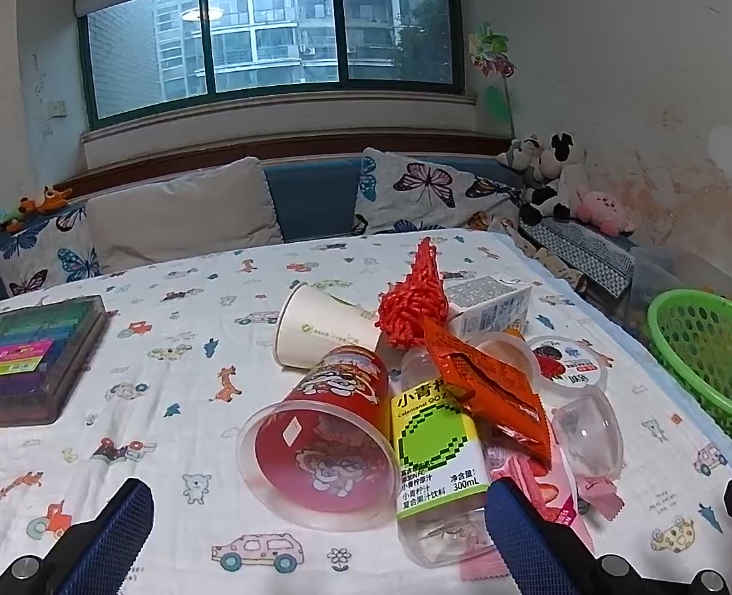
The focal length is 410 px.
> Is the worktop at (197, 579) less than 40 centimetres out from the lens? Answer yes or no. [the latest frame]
yes
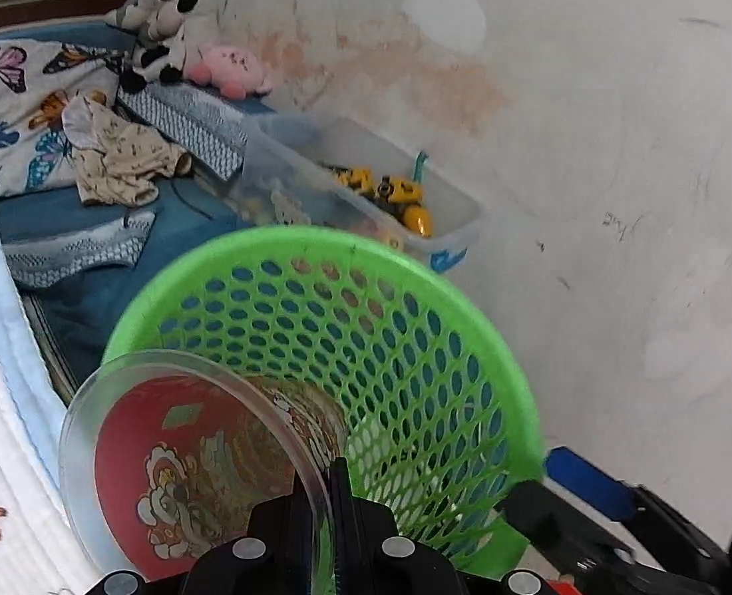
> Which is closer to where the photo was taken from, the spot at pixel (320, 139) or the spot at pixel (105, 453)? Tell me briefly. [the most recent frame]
The spot at pixel (105, 453) is in front.
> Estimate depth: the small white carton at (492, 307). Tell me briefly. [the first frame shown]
35.0 centimetres, roughly.
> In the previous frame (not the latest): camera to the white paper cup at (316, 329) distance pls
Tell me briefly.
32.7 centimetres, roughly.
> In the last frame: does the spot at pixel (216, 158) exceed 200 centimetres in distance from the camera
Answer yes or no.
no
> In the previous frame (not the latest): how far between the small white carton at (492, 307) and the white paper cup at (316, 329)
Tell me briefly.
That's roughly 15.4 centimetres.
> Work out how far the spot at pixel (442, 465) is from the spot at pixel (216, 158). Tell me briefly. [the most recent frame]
Approximately 79.7 centimetres.
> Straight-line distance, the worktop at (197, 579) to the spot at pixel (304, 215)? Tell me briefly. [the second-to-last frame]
About 126.4 centimetres, straight-line.
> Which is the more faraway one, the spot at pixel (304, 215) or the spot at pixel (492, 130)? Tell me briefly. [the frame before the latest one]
The spot at pixel (492, 130) is further.
